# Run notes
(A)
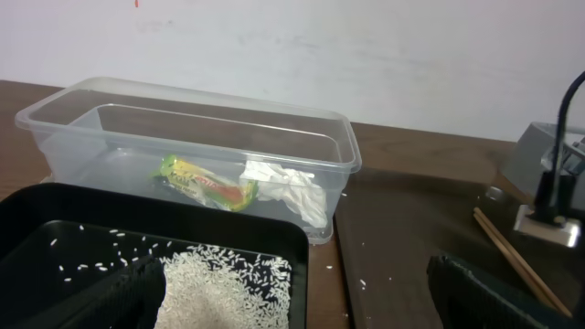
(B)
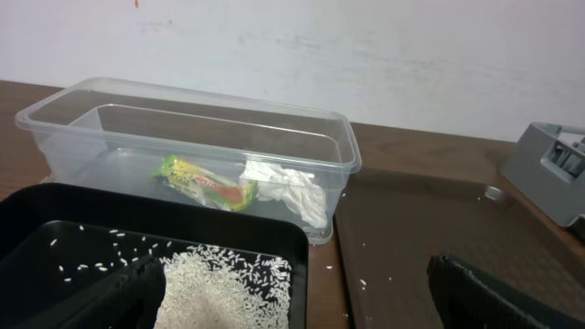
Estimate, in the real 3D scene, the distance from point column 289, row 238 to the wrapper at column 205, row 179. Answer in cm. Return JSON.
{"result_cm": 9.9}
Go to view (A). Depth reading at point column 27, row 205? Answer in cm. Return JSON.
{"result_cm": 27.2}
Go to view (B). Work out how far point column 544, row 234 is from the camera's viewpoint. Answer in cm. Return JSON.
{"result_cm": 39.5}
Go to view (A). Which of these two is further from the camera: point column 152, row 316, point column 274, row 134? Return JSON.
{"result": "point column 274, row 134"}
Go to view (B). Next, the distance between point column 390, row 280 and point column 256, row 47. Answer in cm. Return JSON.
{"result_cm": 44.8}
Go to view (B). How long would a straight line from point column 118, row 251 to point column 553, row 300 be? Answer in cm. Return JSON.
{"result_cm": 44.7}
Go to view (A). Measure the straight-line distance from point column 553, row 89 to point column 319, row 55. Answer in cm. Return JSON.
{"result_cm": 51.5}
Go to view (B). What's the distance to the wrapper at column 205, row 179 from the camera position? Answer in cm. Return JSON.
{"result_cm": 28.7}
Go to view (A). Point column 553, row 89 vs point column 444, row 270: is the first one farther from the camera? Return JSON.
{"result": true}
